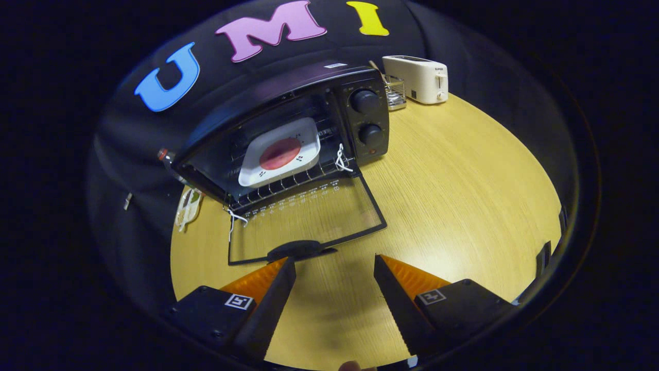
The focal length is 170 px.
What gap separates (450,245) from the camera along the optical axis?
167mm

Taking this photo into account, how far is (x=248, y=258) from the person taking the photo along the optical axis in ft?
0.74

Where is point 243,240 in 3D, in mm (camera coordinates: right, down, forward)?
(-163, 109, 252)

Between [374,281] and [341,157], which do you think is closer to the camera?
[374,281]

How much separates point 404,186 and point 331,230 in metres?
0.14

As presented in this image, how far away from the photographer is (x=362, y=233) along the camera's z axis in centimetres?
21.6

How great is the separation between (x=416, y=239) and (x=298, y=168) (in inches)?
8.17

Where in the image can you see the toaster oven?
(289,128)

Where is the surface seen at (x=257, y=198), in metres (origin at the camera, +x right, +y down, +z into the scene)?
(-0.132, 0.020, 0.265)

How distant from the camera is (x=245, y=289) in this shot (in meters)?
0.08

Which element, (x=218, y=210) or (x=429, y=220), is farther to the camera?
(x=218, y=210)

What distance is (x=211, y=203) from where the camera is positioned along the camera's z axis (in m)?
0.35

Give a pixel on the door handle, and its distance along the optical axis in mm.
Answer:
(299, 251), 211 mm

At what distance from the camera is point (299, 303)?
0.535 feet

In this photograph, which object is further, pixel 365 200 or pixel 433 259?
pixel 365 200

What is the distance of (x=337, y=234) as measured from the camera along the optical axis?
8.90 inches

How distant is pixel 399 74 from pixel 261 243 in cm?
57.9

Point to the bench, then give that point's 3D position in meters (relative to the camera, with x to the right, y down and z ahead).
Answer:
(463, 196), at (0.211, 0.015, 0.209)

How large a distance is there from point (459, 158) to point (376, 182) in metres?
0.19

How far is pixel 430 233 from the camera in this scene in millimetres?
190
